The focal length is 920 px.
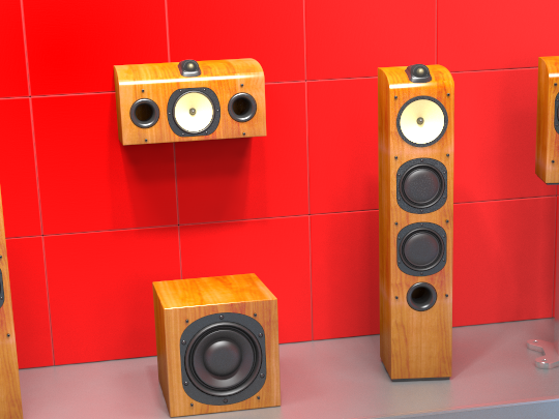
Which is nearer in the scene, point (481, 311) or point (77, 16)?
point (77, 16)

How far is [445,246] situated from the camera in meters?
3.06

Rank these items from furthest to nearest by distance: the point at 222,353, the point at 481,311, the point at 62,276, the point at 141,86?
the point at 481,311 > the point at 62,276 > the point at 141,86 > the point at 222,353

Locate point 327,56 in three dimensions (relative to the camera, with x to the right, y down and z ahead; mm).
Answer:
(173, -558, 3415)

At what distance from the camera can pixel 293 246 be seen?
350cm

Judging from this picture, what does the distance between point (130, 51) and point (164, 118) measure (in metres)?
0.33

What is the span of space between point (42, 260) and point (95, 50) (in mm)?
779

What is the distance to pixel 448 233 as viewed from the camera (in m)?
3.05

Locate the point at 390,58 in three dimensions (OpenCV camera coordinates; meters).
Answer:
(0.41, -0.56, 3.47)

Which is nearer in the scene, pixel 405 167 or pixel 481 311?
pixel 405 167

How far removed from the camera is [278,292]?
3521 millimetres

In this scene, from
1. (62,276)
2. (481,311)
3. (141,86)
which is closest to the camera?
(141,86)

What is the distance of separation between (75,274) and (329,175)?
1.02 meters

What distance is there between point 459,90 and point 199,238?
3.70 feet

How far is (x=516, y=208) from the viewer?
3692 millimetres

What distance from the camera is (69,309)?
334 cm

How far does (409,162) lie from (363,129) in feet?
1.72

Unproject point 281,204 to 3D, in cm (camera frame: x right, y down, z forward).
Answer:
(0, -2, 346)

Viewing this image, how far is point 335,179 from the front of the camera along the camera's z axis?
3.50 m

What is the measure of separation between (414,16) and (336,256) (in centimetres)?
93

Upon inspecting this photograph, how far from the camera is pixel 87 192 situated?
10.8 ft

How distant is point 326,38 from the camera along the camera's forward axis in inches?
134

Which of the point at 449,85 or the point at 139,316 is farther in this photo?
the point at 139,316
